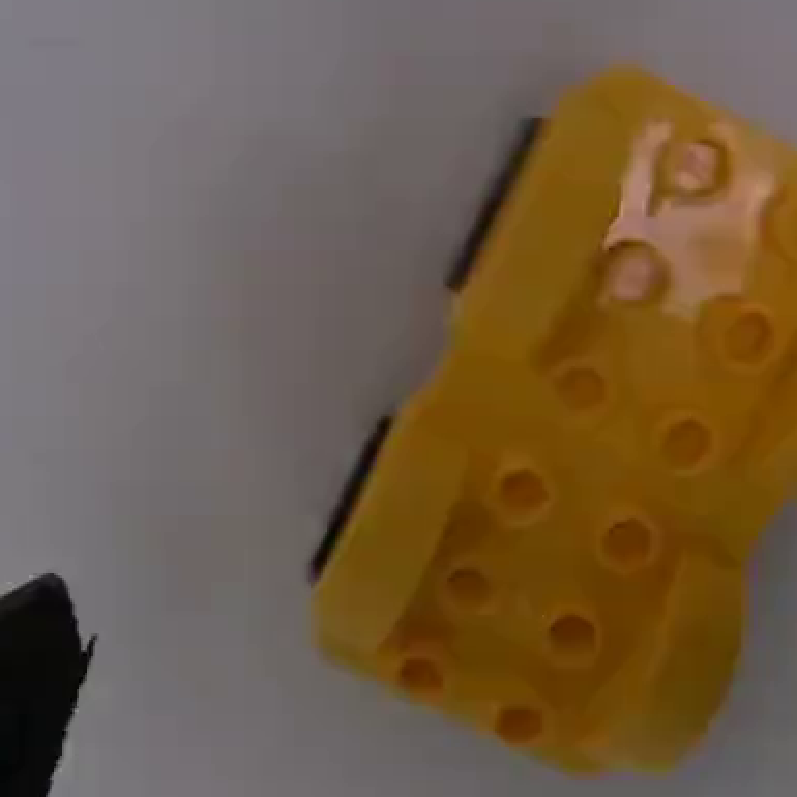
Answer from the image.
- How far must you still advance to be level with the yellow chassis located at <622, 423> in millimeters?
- That'd be 20 mm.
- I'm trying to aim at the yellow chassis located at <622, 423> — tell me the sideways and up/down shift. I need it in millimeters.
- The move is 21 mm right and 14 mm up.
